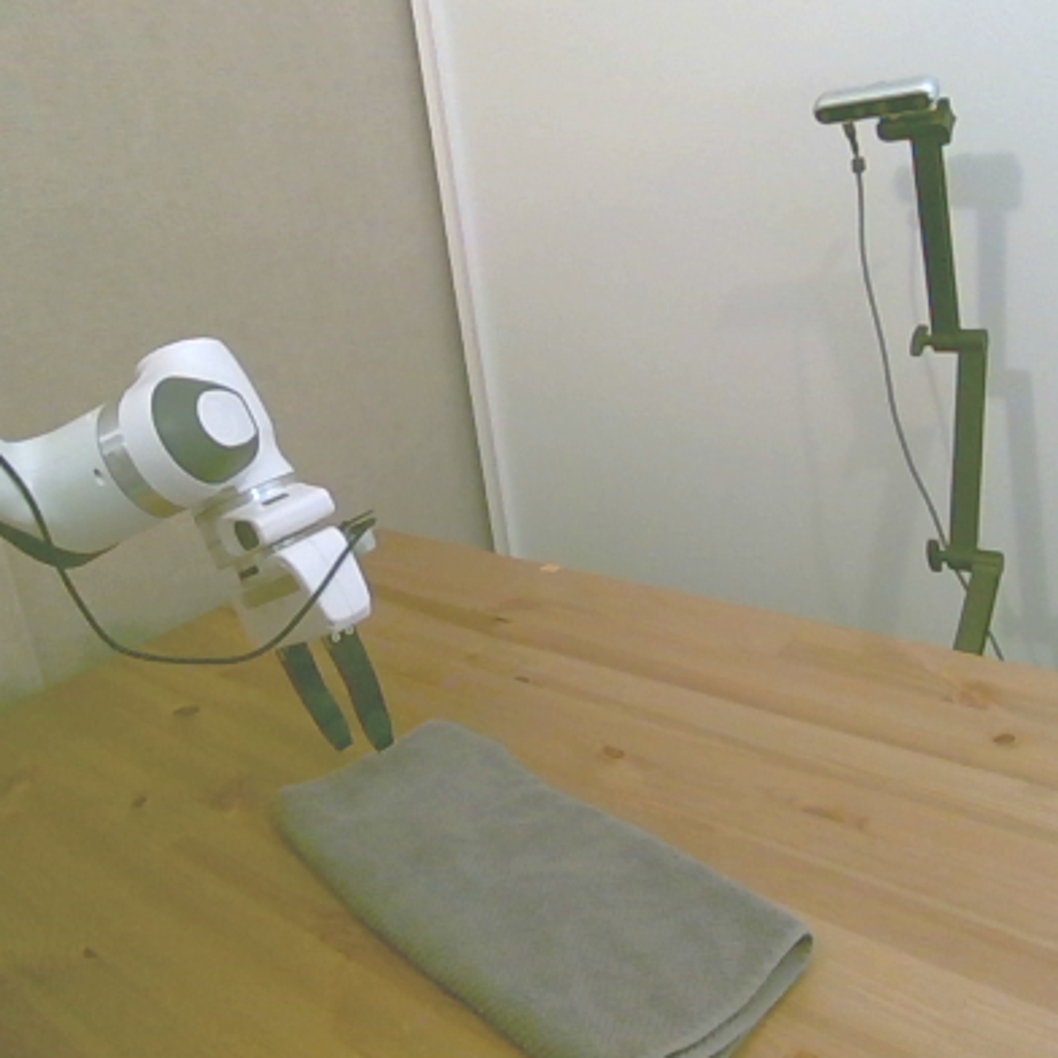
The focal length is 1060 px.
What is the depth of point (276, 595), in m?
0.834
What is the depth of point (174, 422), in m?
0.728
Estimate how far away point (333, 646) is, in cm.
79.9
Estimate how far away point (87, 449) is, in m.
0.735
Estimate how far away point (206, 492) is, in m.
0.756
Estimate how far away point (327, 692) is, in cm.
89.0
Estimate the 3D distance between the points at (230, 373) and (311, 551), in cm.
16.6
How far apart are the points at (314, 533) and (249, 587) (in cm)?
13.2
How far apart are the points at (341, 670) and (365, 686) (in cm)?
2.3
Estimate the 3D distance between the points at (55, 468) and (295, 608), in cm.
20.0
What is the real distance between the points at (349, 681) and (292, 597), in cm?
7.6
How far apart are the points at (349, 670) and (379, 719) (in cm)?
4.6
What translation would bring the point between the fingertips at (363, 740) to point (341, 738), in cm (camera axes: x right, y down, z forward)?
-2.3, 0.8, 3.2
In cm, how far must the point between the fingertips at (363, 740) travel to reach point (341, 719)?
4.4
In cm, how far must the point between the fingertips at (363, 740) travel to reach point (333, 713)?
4.7
